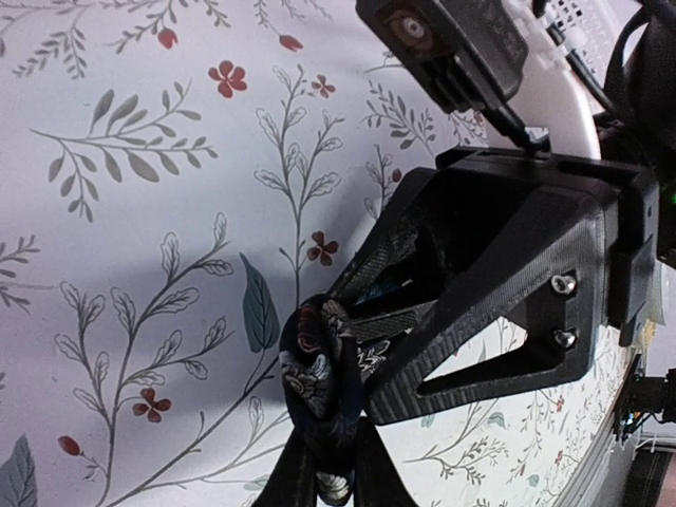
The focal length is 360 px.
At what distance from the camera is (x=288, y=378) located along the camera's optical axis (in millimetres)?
82

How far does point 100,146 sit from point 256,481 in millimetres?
133

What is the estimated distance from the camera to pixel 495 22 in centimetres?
7.8

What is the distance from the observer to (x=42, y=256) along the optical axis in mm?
87

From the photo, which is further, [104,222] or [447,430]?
[447,430]

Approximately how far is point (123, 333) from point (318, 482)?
0.074 meters

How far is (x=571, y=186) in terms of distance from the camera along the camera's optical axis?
3.33 inches

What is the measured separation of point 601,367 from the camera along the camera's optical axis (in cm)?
34.3

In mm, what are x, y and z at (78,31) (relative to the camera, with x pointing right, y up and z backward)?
(-97, 82, -95)

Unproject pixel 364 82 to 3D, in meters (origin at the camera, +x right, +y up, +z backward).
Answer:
(0.015, 0.084, -0.170)

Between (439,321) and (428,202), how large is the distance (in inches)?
2.31

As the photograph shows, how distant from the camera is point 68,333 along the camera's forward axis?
89 millimetres

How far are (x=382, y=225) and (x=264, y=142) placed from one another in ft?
0.185

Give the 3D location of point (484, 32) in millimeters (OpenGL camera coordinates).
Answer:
(40, 58, -79)

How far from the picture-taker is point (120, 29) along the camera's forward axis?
0.345 feet

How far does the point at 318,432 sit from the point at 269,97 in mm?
125

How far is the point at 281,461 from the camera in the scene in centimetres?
7.0

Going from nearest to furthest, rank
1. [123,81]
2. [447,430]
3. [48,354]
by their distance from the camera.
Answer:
[48,354] → [123,81] → [447,430]

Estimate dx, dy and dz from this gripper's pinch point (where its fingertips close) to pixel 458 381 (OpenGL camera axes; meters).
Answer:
(0.036, 0.013, -0.002)

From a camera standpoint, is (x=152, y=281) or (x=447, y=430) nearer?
(x=152, y=281)

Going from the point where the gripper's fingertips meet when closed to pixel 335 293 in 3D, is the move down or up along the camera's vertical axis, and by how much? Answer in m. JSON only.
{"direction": "up", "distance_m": 0.036}

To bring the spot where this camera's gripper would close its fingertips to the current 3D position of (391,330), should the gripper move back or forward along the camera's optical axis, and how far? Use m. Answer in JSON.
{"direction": "forward", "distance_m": 0.043}

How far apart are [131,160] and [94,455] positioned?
0.328 feet

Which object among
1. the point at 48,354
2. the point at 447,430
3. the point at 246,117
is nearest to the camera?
the point at 48,354

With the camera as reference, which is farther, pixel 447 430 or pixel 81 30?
pixel 447 430

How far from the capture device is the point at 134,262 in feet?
0.342

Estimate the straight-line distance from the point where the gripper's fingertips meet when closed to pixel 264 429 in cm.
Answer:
4.1
